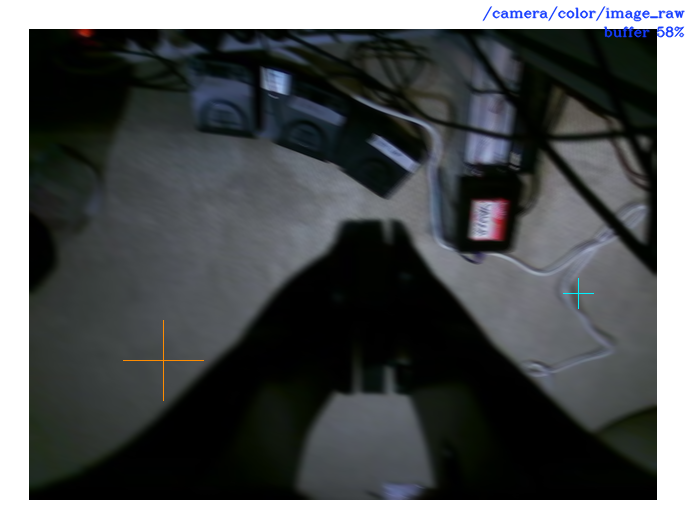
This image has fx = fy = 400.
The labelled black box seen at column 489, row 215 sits 54.9 centimetres from the camera.
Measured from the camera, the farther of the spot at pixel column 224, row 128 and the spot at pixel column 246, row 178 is the spot at pixel column 246, row 178.
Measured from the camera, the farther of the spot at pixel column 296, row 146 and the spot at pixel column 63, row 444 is the spot at pixel column 63, row 444.
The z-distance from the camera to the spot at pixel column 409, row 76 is 51.2 centimetres.
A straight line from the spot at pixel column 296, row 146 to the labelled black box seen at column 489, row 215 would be 28.0 centimetres long.
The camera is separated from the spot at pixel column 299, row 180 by 61.3 centimetres.
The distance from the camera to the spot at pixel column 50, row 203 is 66.2 centimetres.
